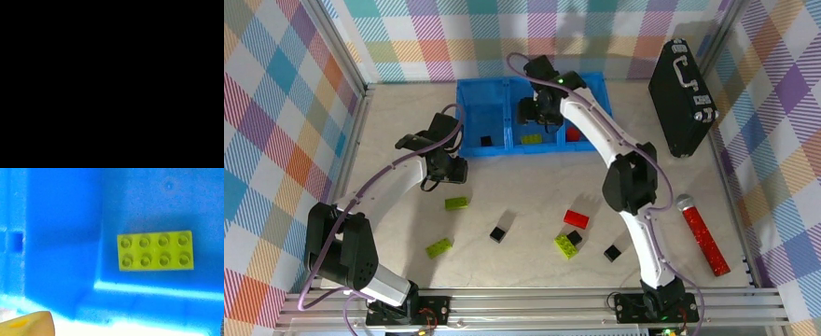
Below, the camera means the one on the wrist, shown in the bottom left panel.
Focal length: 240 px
1. What's the depth of the lime brick at (155, 250) in this frame, in centimeters?
20.6
2. distance left right from fingers to the lime brick at (155, 250), in centimeters? Use signs: + is left.
-1.6
